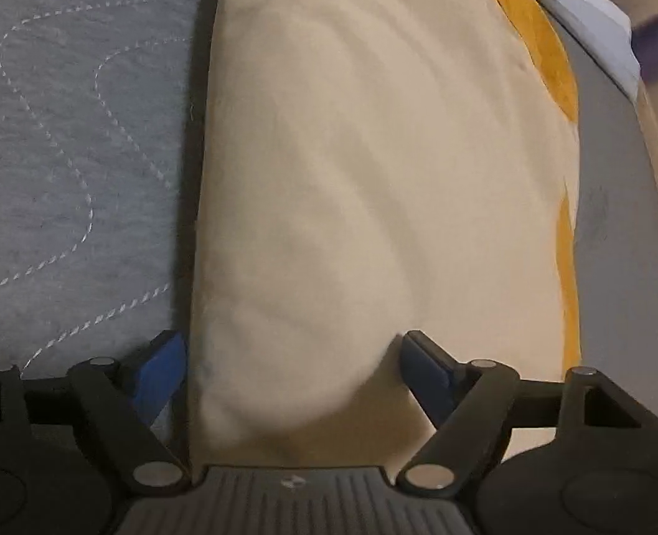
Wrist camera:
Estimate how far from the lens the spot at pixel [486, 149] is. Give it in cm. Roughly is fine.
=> The camera sees the spot at pixel [486, 149] at a depth of 23 cm.
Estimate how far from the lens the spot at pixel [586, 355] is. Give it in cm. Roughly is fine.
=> The camera sees the spot at pixel [586, 355] at a depth of 45 cm.
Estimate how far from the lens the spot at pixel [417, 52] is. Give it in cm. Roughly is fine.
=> The camera sees the spot at pixel [417, 52] at a depth of 21 cm.
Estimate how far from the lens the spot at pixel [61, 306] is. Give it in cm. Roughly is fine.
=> The camera sees the spot at pixel [61, 306] at a depth of 16 cm.
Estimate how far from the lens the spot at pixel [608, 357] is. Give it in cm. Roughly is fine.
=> The camera sees the spot at pixel [608, 357] at a depth of 50 cm.
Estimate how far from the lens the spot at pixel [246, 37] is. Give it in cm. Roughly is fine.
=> The camera sees the spot at pixel [246, 37] at a depth of 17 cm.
